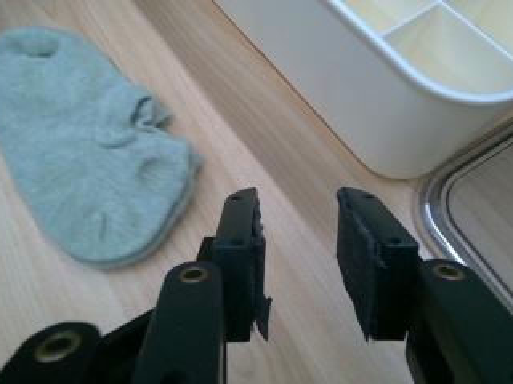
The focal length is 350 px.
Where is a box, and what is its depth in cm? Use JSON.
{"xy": [412, 69], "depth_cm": 11.1}
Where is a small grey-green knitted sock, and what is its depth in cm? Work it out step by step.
Location: (103, 172)
Edge pixels: (22, 196), (133, 85)
Span in pixels = √((133 - 22)² + (196 - 85)²) = 157 px
True span ≈ 8.2 cm
Depth = focal length × true span / span in pixels = 350 × 8.2 / 157 = 18.3 cm
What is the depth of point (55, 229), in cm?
16.7
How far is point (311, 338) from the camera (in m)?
0.153
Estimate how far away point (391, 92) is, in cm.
12.3
